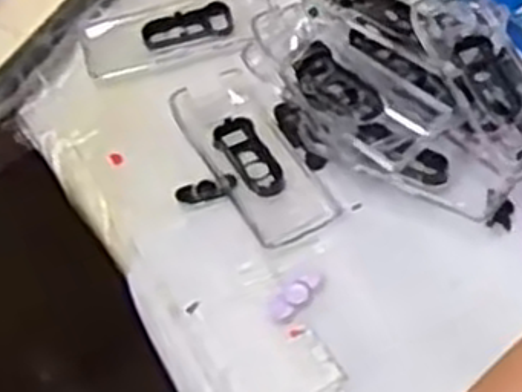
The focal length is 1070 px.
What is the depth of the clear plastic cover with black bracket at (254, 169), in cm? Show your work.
Opposite edges: (202, 84), (309, 234)
Real size ≈ 9.3 cm
Size in the image = √((309 - 202)² + (234 - 84)²) = 184 px
Distance = focal length · real size / size in the image = 1070 · 9.3 / 184 = 54.1 cm
